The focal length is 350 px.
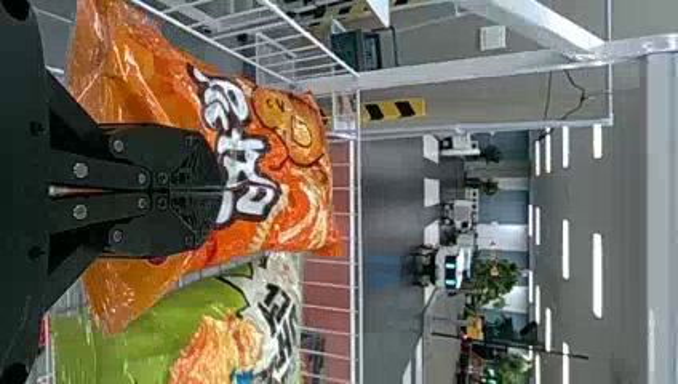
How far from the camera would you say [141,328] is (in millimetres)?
226

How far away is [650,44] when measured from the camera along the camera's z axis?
26.9 centimetres

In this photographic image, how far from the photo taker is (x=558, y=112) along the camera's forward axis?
173.4 centimetres

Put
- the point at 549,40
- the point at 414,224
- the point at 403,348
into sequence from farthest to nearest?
the point at 414,224 → the point at 403,348 → the point at 549,40

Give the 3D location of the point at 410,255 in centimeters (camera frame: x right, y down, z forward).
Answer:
(121.1, 110.3, 591.5)

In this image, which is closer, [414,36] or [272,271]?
[272,271]

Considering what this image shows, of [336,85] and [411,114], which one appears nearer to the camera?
[336,85]

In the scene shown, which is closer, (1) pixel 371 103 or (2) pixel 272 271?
(2) pixel 272 271

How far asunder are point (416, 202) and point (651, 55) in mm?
6211

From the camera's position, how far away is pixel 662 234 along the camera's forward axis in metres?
0.27

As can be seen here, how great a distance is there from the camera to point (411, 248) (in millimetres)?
5976

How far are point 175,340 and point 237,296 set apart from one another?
0.06 m

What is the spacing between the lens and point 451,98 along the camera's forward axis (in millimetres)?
1905

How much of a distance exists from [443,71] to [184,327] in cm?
31.1

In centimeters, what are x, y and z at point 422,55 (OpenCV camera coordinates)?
(47.3, -76.4, 194.8)

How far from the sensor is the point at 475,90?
1.85 m

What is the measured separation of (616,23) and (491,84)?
22.32 inches

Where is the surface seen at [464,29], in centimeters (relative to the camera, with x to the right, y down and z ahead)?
(67.4, -86.6, 185.1)

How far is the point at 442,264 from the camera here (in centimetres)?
538.8

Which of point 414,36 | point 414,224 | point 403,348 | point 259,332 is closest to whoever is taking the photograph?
point 259,332

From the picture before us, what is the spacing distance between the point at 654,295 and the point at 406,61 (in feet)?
6.26

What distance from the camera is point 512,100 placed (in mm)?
1791

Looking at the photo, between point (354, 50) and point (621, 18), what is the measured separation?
1.22m
